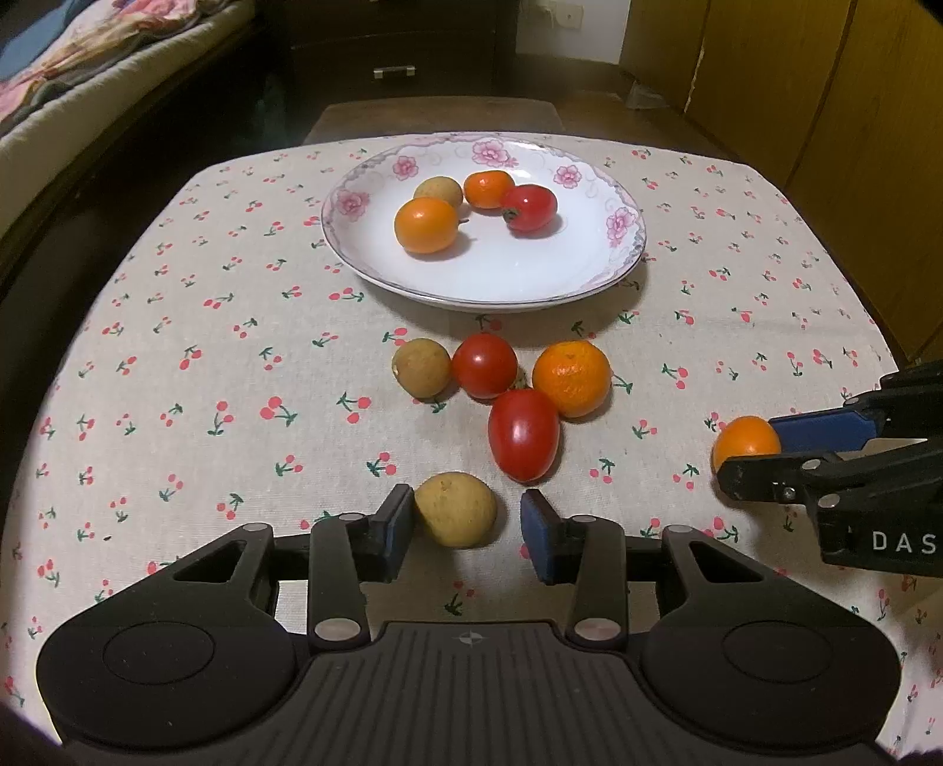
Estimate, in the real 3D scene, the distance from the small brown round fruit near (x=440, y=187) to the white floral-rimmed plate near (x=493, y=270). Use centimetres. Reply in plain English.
The small brown round fruit near (x=440, y=187) and the white floral-rimmed plate near (x=493, y=270) are 6.6 centimetres apart.
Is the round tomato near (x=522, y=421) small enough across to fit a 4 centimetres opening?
yes
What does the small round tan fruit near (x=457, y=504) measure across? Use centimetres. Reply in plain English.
The estimated width of the small round tan fruit near (x=457, y=504) is 2.6 centimetres.
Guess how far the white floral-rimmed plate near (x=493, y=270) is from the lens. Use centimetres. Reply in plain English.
Relative to the camera, the white floral-rimmed plate near (x=493, y=270) sits at a depth of 24.4 centimetres.
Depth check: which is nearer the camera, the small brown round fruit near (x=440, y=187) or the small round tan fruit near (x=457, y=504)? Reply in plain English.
Comparing how far the small brown round fruit near (x=440, y=187) and the small round tan fruit near (x=457, y=504) are from the camera, the nearer is the small round tan fruit.
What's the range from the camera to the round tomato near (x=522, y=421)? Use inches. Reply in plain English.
Measured from the camera, the round tomato near (x=522, y=421) is 6.7 inches away.
